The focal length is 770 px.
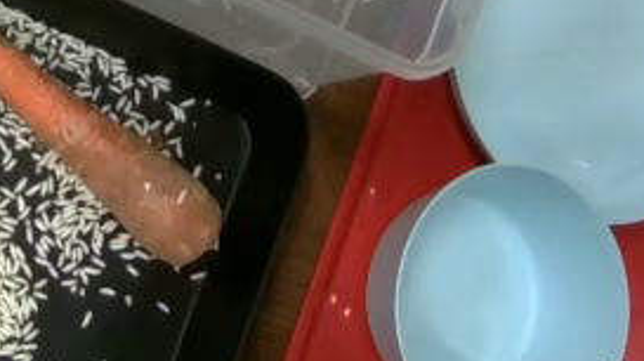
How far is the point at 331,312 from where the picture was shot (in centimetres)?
35.2

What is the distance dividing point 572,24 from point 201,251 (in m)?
0.240

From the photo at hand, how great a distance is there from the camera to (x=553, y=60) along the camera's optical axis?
1.347ft

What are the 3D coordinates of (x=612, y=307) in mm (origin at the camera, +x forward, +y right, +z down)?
(366, 128, 56)

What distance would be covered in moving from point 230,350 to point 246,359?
37 millimetres

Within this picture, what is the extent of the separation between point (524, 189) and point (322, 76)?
11.8 cm

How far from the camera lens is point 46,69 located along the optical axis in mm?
301

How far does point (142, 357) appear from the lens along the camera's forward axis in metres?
0.314

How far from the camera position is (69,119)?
11.09 inches

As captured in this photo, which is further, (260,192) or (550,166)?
(550,166)

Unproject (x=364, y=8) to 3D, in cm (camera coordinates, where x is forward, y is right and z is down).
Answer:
(33.8, 1.8, -7.6)

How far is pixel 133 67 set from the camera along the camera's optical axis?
317 mm

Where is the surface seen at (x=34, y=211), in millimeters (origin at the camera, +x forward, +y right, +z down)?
(296, -115, 12)

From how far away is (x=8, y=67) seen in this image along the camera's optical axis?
0.278m

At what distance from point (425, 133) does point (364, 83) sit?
1.53 inches

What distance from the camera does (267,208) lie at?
317mm

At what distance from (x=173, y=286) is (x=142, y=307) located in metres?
0.016

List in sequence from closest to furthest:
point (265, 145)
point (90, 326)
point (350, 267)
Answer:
point (90, 326) < point (265, 145) < point (350, 267)

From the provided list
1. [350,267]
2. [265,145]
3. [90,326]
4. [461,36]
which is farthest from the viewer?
[350,267]

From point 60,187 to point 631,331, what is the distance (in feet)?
0.997

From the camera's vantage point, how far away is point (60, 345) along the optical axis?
299 mm

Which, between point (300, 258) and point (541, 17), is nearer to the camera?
point (300, 258)
